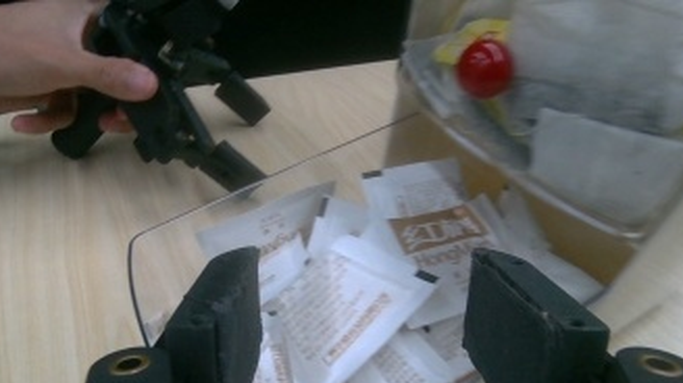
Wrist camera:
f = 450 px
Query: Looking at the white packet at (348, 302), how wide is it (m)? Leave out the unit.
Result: 0.038
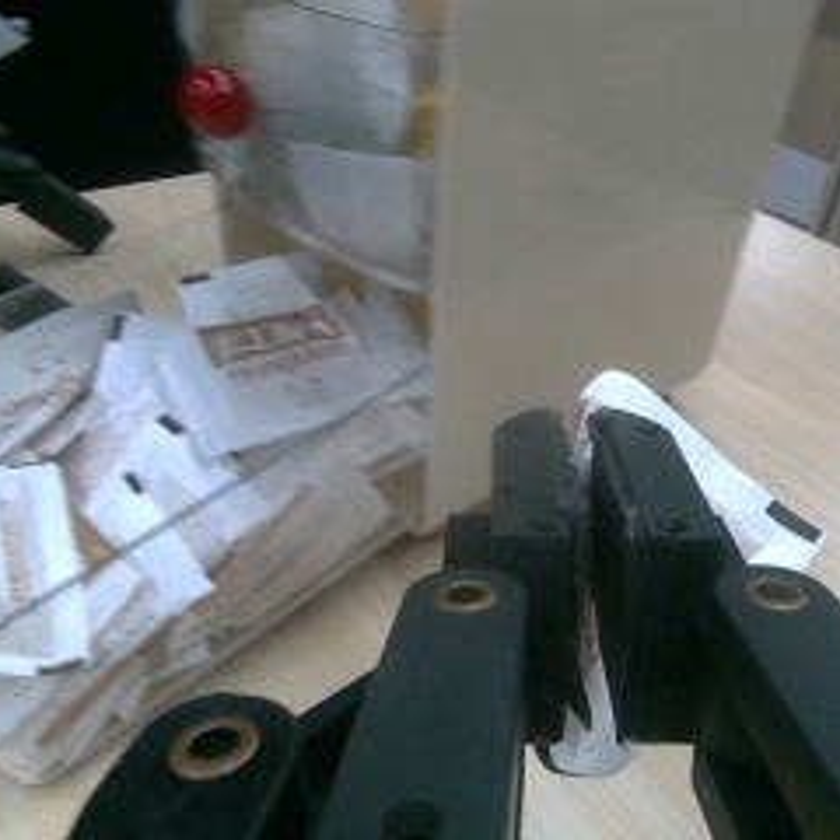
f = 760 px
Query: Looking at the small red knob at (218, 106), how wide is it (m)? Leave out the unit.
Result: 0.018
